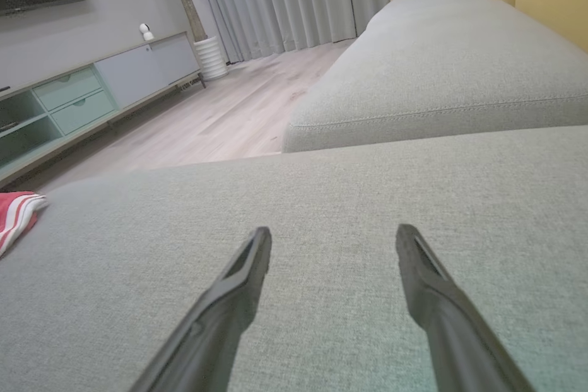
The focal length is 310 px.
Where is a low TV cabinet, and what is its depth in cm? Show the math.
Position in the image: (51, 104)
Opposite edges: (39, 81), (70, 146)
Size in pixels = sqrt((70 - 39)^2 + (146 - 81)^2) = 72 px
Physical size ≈ 37.8 cm
Depth = focal length * physical size / size in pixels = 310 * 37.8 / 72 = 162.8 cm
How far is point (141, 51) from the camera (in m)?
2.26
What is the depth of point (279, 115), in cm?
175.1
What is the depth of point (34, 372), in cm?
18.0
